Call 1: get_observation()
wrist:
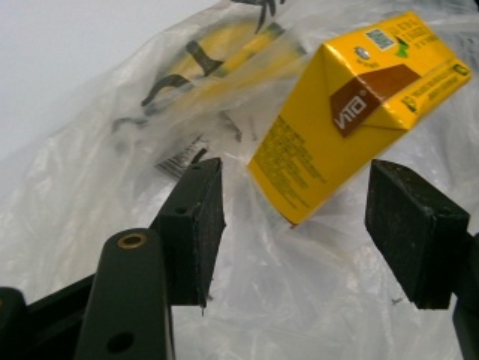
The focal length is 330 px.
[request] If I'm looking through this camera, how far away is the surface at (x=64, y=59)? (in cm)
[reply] 20.6
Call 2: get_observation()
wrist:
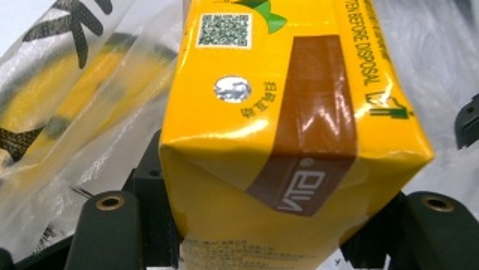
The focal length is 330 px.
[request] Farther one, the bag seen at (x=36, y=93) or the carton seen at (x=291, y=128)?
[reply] bag
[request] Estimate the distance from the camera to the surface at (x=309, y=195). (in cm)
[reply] 6.4
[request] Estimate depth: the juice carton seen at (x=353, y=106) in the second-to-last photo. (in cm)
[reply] 10.3
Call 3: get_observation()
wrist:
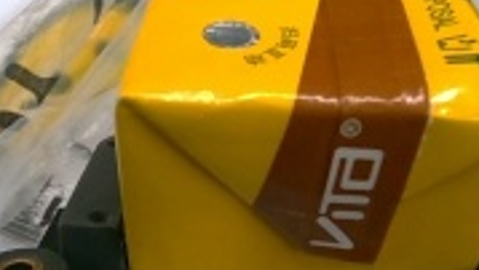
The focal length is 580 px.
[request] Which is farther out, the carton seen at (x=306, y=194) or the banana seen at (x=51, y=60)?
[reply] banana
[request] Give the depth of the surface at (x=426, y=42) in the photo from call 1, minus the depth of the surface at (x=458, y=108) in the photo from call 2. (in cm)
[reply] -8.4
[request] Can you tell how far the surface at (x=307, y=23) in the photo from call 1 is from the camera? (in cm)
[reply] 21.4
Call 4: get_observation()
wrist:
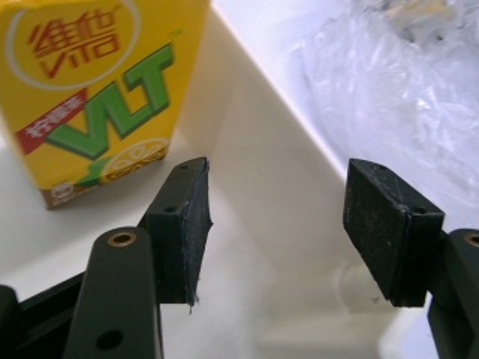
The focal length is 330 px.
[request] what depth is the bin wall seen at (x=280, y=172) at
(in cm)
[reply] 13.7
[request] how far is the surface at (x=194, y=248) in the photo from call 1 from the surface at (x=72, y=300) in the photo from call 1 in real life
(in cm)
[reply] 2.6
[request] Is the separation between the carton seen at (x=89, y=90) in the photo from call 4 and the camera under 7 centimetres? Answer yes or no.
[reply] no
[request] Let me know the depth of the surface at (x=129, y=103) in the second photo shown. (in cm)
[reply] 14.3
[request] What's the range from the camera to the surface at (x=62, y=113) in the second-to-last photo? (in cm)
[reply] 21.5
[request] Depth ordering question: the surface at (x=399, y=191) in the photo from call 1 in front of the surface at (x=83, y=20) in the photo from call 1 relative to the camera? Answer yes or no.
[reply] yes
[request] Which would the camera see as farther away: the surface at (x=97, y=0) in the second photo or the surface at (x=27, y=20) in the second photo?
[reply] surface at (x=27, y=20) in the second photo
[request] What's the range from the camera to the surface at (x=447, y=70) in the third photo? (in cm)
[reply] 6.3
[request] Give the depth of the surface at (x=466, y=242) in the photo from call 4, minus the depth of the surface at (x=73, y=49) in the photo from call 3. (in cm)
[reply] -15.1
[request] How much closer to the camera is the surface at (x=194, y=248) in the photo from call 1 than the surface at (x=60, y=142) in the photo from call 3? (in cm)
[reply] 14.2
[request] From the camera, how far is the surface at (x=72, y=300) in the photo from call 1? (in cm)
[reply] 6.9
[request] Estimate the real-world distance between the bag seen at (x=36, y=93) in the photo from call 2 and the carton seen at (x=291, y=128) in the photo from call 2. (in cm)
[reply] 9.5
